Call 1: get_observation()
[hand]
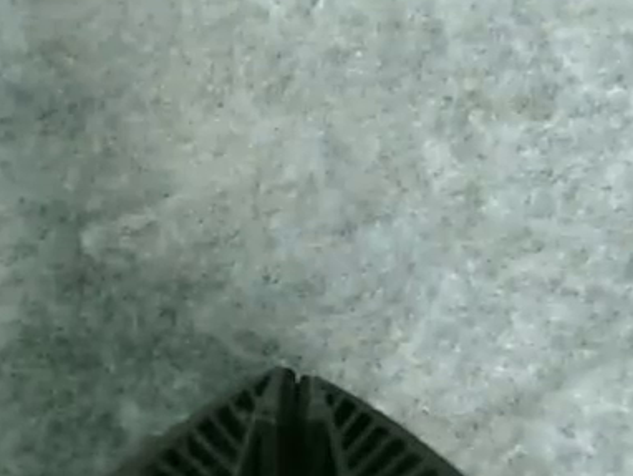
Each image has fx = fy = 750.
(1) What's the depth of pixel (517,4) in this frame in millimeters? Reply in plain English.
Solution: It's roughly 166 mm from the lens.
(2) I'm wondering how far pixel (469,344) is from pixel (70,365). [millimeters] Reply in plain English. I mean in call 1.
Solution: 78 mm or so.
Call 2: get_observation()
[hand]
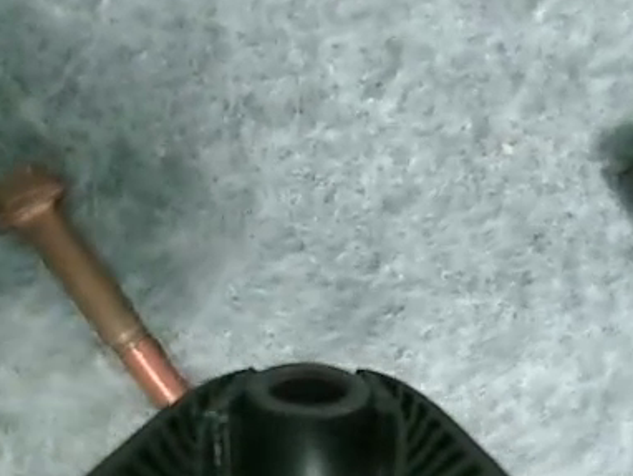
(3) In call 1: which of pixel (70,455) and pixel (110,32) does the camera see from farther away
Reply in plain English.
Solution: It would be pixel (110,32).
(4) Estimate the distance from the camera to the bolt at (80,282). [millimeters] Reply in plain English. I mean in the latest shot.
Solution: 177 mm from the camera.
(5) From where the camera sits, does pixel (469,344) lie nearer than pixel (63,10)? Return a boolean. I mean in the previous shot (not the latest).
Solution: true
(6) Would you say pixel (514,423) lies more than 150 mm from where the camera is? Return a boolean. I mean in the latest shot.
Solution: true
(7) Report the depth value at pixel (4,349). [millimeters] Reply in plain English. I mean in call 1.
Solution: It's roughly 150 mm from the lens.
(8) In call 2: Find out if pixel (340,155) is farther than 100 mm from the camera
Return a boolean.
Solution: true
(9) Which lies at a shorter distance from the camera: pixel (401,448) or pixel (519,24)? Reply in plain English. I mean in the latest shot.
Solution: Going with pixel (401,448).
